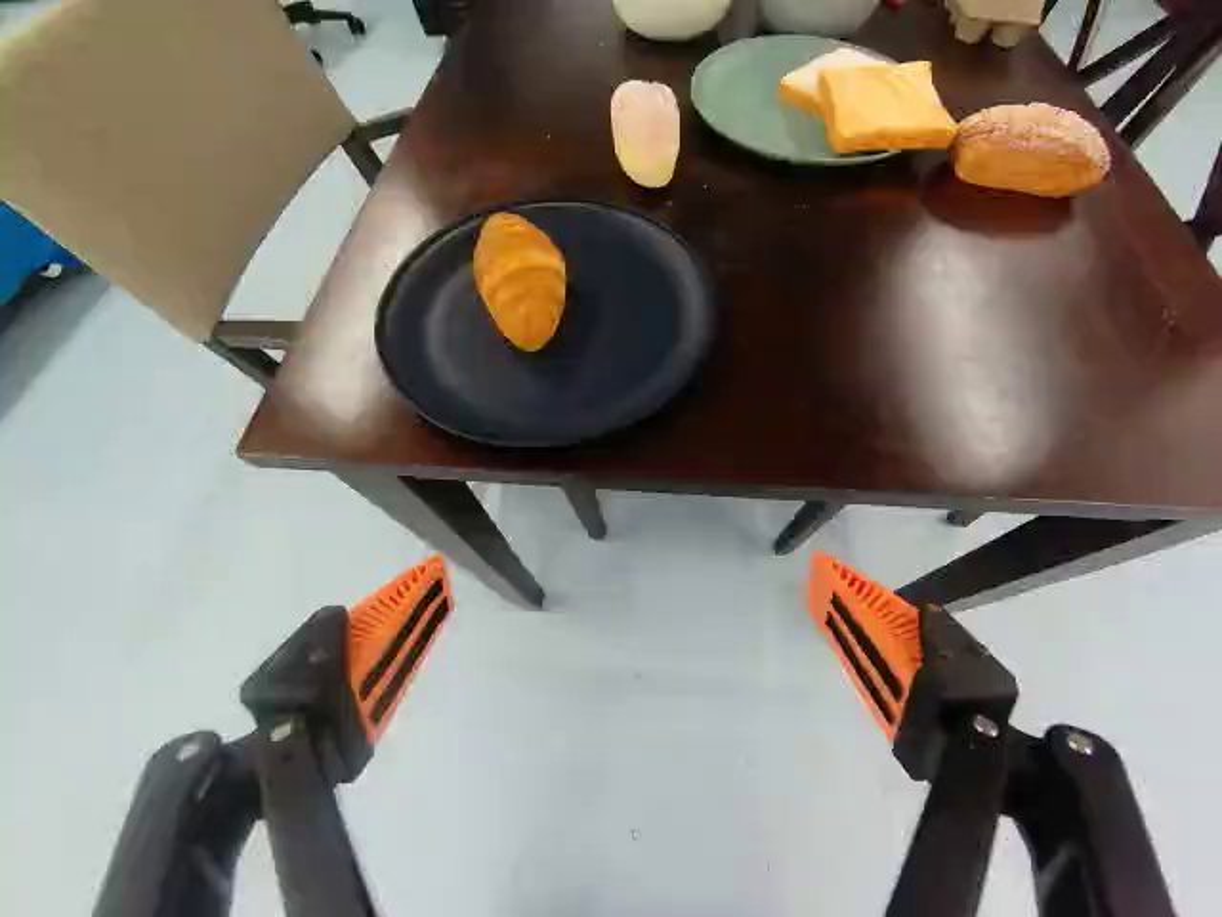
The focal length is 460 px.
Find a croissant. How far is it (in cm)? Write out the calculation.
Pixel: (520, 283)
Edge pixels: (474, 282), (566, 282)
Apparent span = 566 - 474 = 92 px
True span ≈ 6.5 cm
Depth = focal length * true span / apparent span = 460 * 6.5 / 92 = 32.5 cm
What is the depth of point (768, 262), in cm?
38.4
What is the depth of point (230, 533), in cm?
100.0
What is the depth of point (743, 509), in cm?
99.3
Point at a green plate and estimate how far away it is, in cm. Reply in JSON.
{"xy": [745, 115], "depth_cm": 47.1}
